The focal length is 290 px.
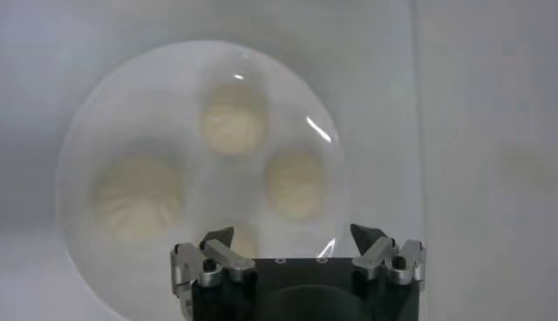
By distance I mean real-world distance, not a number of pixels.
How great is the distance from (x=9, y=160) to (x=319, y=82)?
34.9 cm

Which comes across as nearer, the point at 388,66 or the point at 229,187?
the point at 229,187

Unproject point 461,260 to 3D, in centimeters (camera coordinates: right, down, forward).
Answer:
(31.4, 16.4, 49.6)

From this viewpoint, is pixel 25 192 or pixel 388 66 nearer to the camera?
pixel 25 192

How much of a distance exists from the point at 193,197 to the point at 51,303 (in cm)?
15.5

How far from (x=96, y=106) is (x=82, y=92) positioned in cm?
3.1

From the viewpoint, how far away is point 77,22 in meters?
0.282

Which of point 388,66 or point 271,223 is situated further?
point 388,66

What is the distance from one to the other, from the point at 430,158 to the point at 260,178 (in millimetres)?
308

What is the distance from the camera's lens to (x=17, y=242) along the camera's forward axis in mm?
251

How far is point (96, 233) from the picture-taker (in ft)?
0.884

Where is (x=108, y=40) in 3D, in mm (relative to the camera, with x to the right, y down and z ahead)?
(-178, -129, 293)

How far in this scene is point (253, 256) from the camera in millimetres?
339

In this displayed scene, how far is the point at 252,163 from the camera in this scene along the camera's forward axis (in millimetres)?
347

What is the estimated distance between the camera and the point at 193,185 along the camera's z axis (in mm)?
315

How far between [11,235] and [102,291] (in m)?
0.091

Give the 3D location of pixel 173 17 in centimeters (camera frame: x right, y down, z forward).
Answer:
(-12.2, -16.7, 32.3)

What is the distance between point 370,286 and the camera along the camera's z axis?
0.145 metres

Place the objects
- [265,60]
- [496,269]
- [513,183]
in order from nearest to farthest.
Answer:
[265,60], [496,269], [513,183]

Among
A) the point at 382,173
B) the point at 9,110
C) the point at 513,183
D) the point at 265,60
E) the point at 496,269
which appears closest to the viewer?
the point at 9,110

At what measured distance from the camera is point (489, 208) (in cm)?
54.4

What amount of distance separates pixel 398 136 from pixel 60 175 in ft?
1.442

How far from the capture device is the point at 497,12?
0.604 m
